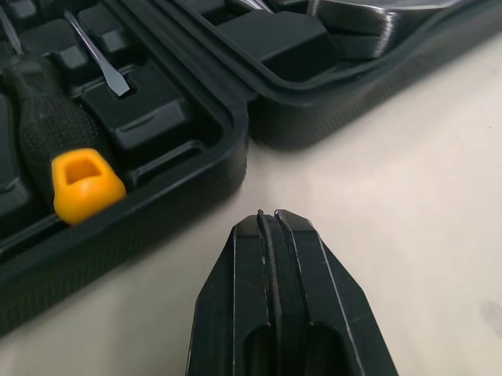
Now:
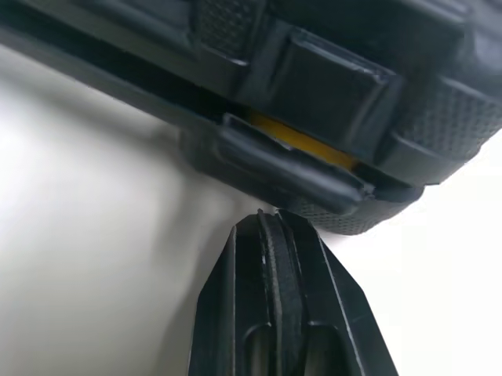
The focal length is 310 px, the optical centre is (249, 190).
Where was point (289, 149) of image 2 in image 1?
moved
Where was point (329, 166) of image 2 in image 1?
moved
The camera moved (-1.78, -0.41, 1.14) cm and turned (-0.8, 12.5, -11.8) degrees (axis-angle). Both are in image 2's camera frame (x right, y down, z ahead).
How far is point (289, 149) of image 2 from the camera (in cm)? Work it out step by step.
Same point in image 1: it moved, so can't triangulate
Depth by eye ≈ 6.3 cm
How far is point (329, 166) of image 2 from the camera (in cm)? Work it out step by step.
Same point in image 1: it moved, so can't triangulate
Depth by eye ≈ 6.5 cm
